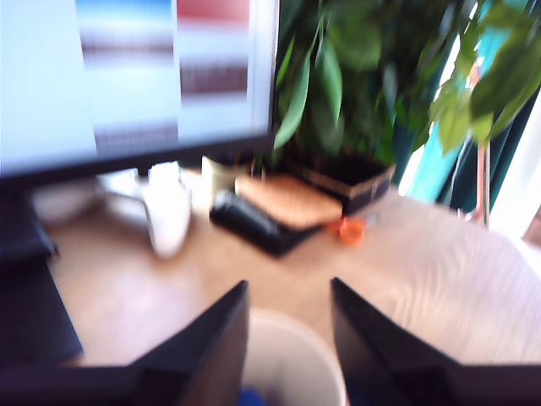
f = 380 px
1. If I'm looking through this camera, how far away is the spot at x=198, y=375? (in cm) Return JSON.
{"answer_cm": 8.1}
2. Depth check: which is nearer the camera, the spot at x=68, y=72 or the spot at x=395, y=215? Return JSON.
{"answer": "spot at x=68, y=72"}
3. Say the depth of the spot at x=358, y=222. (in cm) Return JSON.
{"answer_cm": 45.7}
